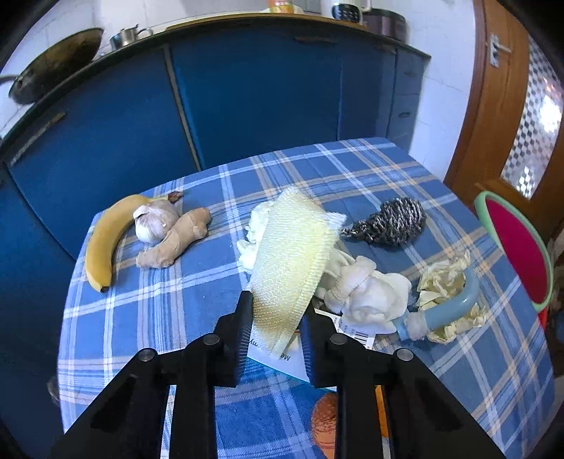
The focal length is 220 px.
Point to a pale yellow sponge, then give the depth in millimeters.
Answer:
(294, 254), 96 millimeters

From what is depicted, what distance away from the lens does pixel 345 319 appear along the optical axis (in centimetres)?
12.3

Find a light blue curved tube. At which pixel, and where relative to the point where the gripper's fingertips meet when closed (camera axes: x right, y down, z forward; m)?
(454, 310), offset (0.113, 0.009, -0.031)

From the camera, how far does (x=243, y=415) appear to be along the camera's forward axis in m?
0.111

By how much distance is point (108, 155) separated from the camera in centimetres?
29.4

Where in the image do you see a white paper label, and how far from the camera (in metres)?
(285, 357), 0.121 metres

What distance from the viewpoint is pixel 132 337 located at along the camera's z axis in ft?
0.492

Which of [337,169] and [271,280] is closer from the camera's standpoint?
[271,280]

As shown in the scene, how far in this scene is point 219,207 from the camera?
24.2cm

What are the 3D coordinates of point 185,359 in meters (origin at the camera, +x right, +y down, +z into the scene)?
(-0.032, 0.041, 0.063)

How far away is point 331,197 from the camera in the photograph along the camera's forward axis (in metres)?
0.235

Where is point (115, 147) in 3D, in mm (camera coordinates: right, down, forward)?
(-302, -175, 295)

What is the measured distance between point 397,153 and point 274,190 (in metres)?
0.229

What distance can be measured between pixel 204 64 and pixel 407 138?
1180 mm

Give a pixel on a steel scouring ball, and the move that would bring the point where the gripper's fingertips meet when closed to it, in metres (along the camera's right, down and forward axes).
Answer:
(391, 221), offset (0.099, -0.052, 0.039)

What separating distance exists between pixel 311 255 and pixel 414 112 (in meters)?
1.316

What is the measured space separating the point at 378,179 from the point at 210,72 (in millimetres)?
365

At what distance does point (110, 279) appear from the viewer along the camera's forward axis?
177 mm

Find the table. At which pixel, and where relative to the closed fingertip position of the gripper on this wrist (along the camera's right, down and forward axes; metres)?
(352, 169), offset (0.103, -0.133, 0.143)

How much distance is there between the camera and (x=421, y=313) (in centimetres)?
11.1

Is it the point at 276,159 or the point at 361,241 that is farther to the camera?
the point at 276,159

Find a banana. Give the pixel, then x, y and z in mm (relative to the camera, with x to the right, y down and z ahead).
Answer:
[104,244], at (-204, 3, 197)

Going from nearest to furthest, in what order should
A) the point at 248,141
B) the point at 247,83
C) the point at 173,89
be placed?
1. the point at 173,89
2. the point at 247,83
3. the point at 248,141
